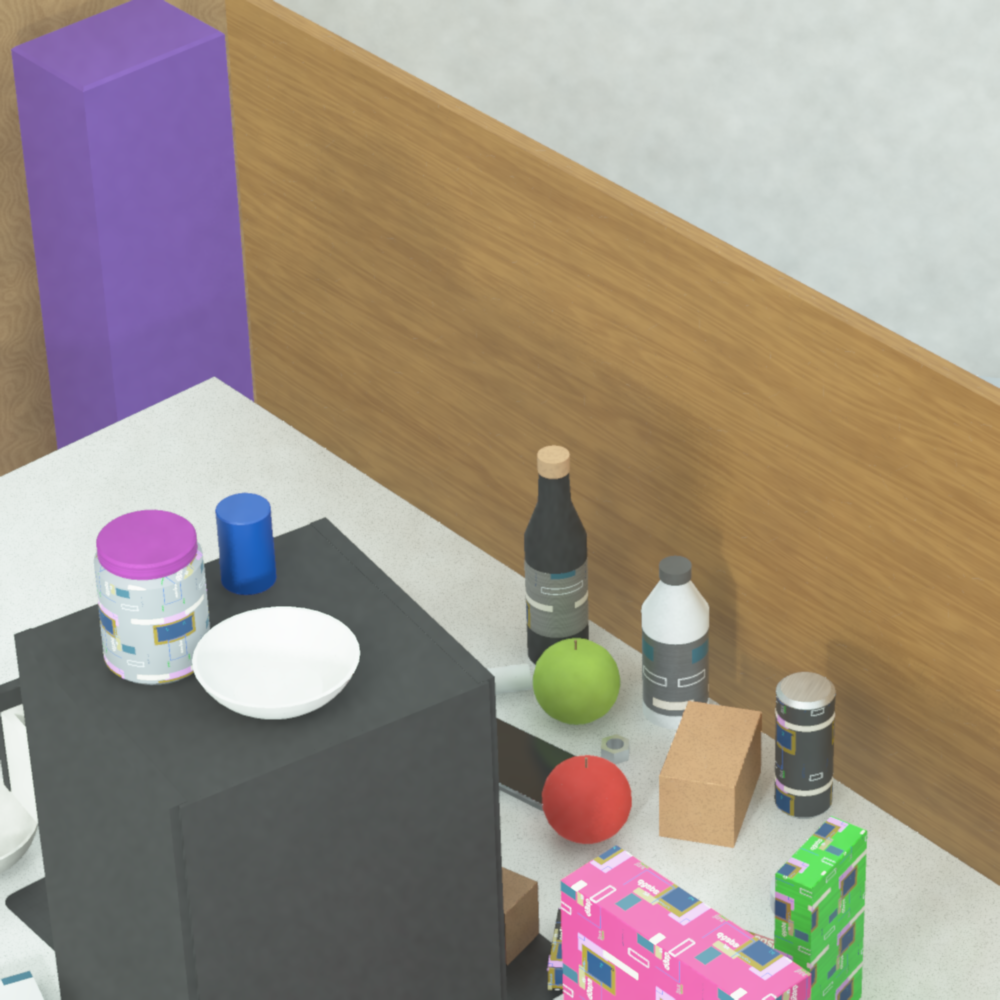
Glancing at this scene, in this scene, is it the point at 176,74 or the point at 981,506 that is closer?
the point at 981,506

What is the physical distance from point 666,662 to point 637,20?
7.033 feet

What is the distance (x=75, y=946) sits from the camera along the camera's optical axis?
122.53 inches

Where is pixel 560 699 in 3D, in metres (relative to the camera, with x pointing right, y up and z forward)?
(0.056, -0.186, 3.455)

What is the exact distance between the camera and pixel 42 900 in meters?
3.310

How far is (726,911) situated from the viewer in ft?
10.734

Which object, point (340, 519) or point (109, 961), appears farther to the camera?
point (340, 519)

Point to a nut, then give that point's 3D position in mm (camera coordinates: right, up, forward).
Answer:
(615,749), at (108, -233, 3464)

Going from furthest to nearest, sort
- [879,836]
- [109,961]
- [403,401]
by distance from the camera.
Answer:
[403,401] → [879,836] → [109,961]

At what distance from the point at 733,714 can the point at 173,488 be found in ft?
2.445

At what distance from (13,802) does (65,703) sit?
48.8cm

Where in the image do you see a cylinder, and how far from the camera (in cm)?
[245, 543], 298.2 cm

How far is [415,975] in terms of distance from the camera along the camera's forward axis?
302.4 centimetres

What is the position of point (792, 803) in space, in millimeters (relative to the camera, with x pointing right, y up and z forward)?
(265, -275, 3361)

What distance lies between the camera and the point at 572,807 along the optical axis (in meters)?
3.308

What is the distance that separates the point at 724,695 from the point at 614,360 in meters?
0.352

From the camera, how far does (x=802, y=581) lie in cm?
344.2

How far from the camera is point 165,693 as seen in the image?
9.540ft

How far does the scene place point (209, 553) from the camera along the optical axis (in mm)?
3745
